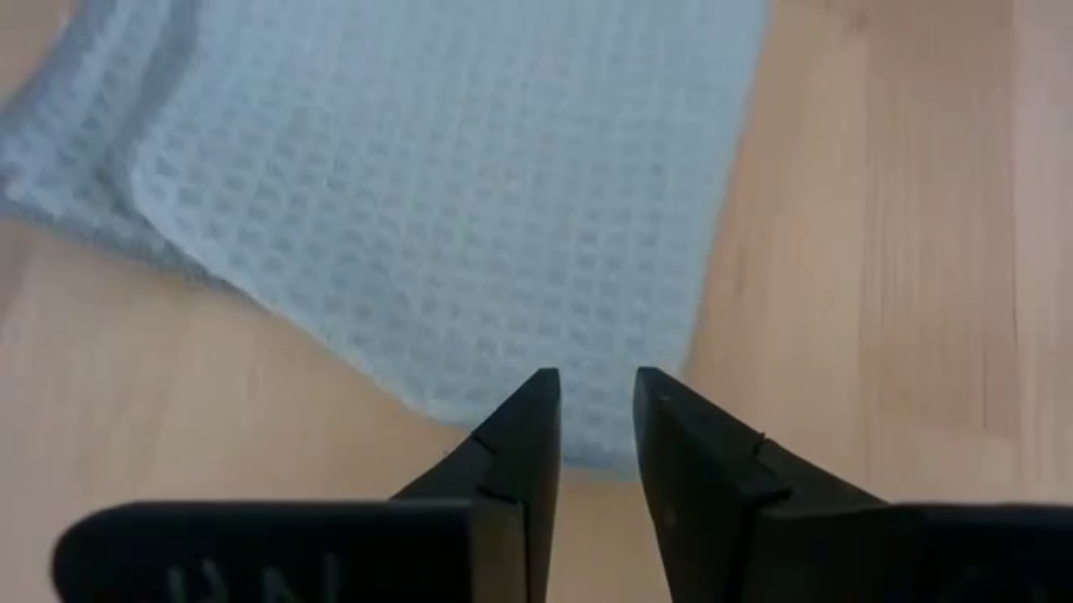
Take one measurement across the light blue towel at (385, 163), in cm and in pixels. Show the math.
Physical size ≈ 20.1 cm
Edges: (35, 79), (711, 242)
Apparent size = sqrt((711 - 35)^2 + (242 - 79)^2) = 695 px
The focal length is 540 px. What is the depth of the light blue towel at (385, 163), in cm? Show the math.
Distance = focal length * physical size / apparent size = 540 * 20.1 / 695 = 15.6 cm
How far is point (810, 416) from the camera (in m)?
0.154
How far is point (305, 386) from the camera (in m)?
0.148
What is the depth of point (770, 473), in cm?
6.5
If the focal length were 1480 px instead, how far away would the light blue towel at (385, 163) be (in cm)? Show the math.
Distance = focal length * physical size / apparent size = 1480 * 20.1 / 695 = 42.8 cm
